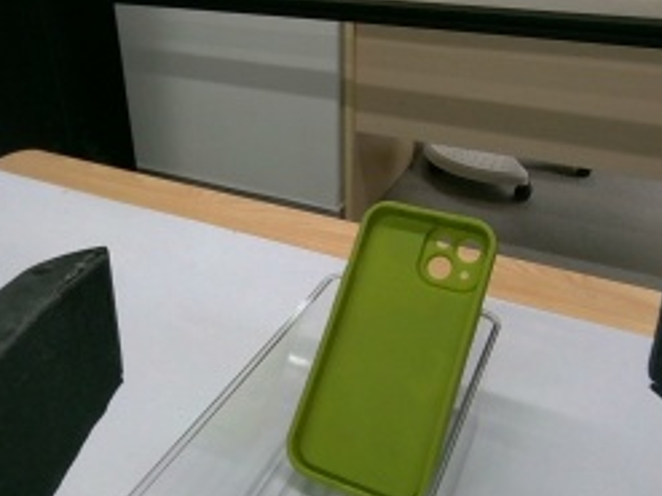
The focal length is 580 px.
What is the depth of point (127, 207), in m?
0.569
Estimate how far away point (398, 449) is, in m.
0.288
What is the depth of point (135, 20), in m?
1.727
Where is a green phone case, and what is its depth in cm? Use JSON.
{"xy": [381, 387], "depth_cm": 30.1}
